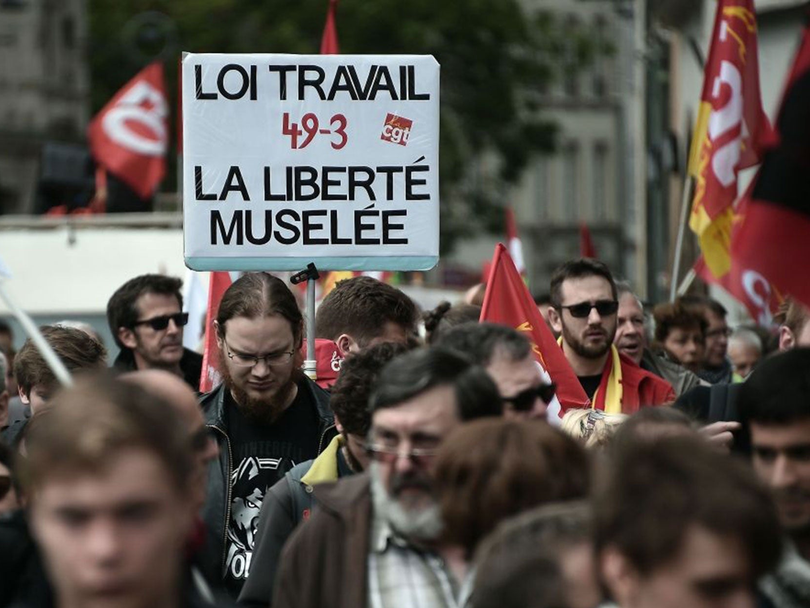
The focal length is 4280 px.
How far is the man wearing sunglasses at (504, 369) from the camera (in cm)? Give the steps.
Edges: (456, 327), (550, 420)
Actual size ≈ 33.1 cm
Size in the image = √((550 − 456)² + (420 − 327)²) = 132 px
Depth = focal length × actual size / size in the image = 4280 × 33.1 / 132 = 1073.2 cm
